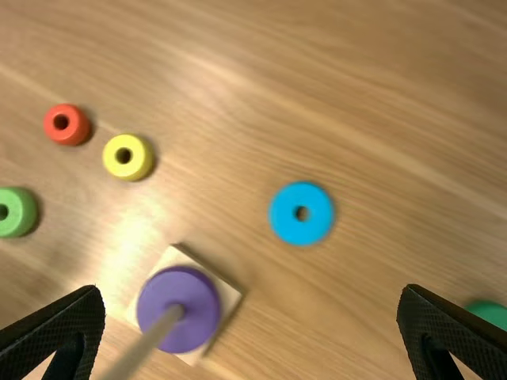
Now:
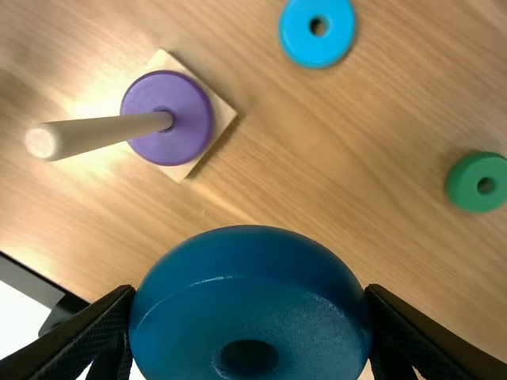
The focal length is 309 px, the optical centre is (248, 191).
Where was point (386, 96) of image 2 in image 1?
[375, 259]
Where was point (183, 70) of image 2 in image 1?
[191, 262]
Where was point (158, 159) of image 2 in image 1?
[172, 349]
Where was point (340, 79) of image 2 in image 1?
[329, 250]
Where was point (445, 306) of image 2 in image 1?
out of view
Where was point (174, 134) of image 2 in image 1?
[186, 322]
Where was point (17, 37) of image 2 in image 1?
[53, 245]
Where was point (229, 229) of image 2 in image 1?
moved
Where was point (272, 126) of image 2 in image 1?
[276, 298]
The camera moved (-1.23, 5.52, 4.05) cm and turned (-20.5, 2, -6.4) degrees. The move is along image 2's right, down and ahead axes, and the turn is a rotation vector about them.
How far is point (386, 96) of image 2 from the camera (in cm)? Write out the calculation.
Match in image 1: (375, 259)
Lens distortion: small
Corrected for the turn = (375, 259) rotated by (20.5, -2, 6.4) degrees = (358, 160)
Shift in y = 160 − 96 = 64 px
Pixels from centre = 160 − 191 = -31 px
Depth = (focal length × move down − pixels from centre × move ahead) / shift = (309 × 5.52 − (-31) × 4.05) / 64 = (1705.68 − (-125.55)) / 64 = 1831.23 / 64 = 28.6 cm
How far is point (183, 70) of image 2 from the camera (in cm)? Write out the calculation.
Match in image 1: (191, 262)
Lens distortion: small
Corrected for the turn = (191, 262) rotated by (20.5, -2, 6.4) degrees = (179, 143)
Shift in y = 143 − 70 = 73 px
Pixels from centre = 143 − 191 = -48 px
Depth = (focal length × move down − pixels from centre × move ahead) / shift = (309 × 5.52 − (-48) × 4.05) / 73 = (1705.68 − (-194.4)) / 73 = 1900.08 / 73 = 26.0 cm
